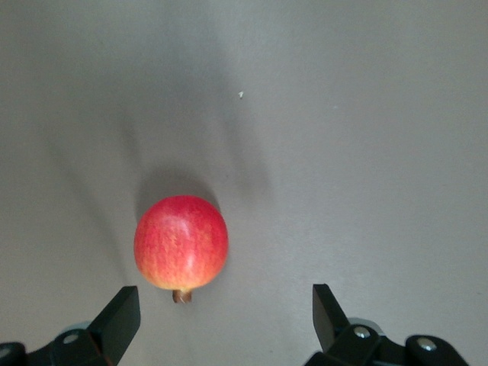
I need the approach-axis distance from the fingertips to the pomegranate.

about 5.2 cm

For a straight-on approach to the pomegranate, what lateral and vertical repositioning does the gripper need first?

left 3.6 cm; up 1.3 cm

